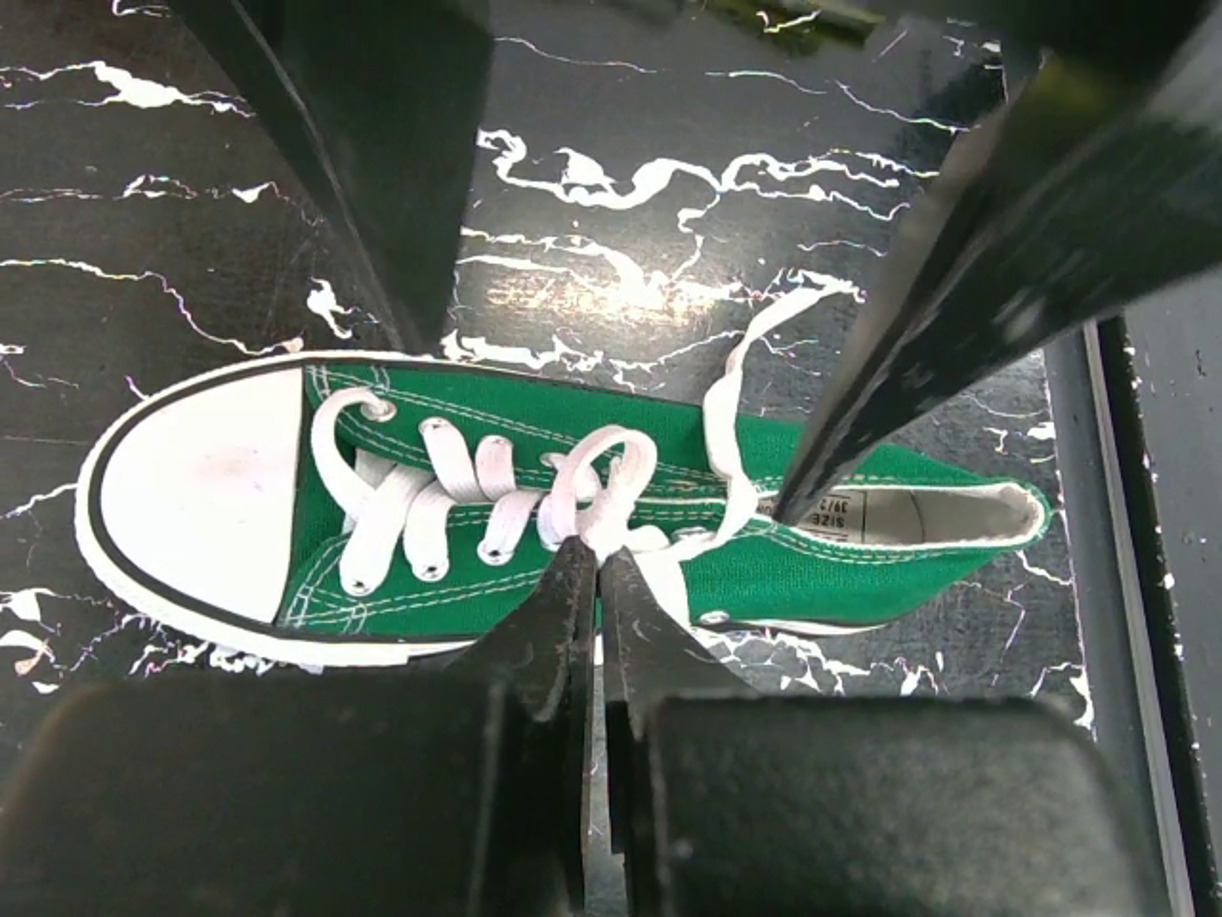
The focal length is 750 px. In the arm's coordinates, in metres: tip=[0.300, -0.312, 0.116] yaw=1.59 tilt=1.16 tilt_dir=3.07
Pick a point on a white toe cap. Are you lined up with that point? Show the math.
White toe cap: pixel (197, 486)
Where the gripper would land, going straight down: (604, 561)
Error right in the picture ≈ -0.096 m
Error up in the picture ≈ 0.024 m
Picture right, in the arm's axes = (cos(yaw), sin(yaw)) = (cos(1.59), sin(1.59)) = (-0.019, 1.000)
Picture up, in the arm's axes = (-sin(yaw), cos(yaw)) = (-1.000, -0.019)
Move = error right × picture right + error up × picture up = -0.096 × (-0.019, 1.000) + 0.024 × (-1.000, -0.019) = (-0.022, -0.096) m
Target = tip + move = (0.300, -0.312) + (-0.022, -0.096) = (0.278, -0.408) m
Length of the move = √((-0.022)² + (-0.096)²) = 0.098 m
Lined up (within 0.02 m)? 0.098 ≥ 0.02, so no
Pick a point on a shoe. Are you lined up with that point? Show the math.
Shoe: pixel (294, 507)
Where the gripper would land, going straight down: (604, 561)
Error right in the picture ≈ -0.071 m
Error up in the picture ≈ 0.019 m
Picture right, in the arm's axes = (cos(yaw), sin(yaw)) = (cos(1.59), sin(1.59)) = (-0.019, 1.000)
Picture up, in the arm's axes = (-sin(yaw), cos(yaw)) = (-1.000, -0.019)
Move = error right × picture right + error up × picture up = -0.071 × (-0.019, 1.000) + 0.019 × (-1.000, -0.019) = (-0.018, -0.071) m
Target = tip + move = (0.300, -0.312) + (-0.018, -0.071) = (0.282, -0.383) m
Length of the move = √((-0.018)² + (-0.071)²) = 0.073 m
Lined up (within 0.02 m)? 0.073 ≥ 0.02, so no
